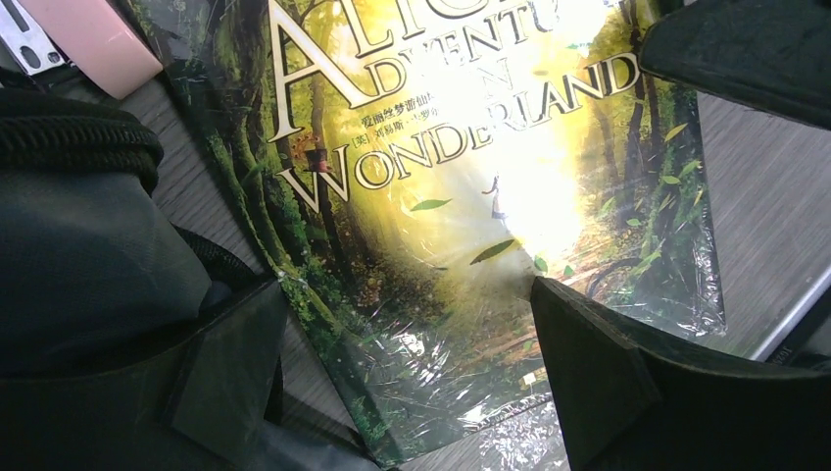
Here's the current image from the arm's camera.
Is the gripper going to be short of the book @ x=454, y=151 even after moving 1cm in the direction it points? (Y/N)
Y
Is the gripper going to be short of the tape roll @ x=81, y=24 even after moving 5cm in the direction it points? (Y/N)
N
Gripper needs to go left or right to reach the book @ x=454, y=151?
right
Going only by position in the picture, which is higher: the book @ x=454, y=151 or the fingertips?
the book @ x=454, y=151
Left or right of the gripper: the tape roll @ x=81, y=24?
left
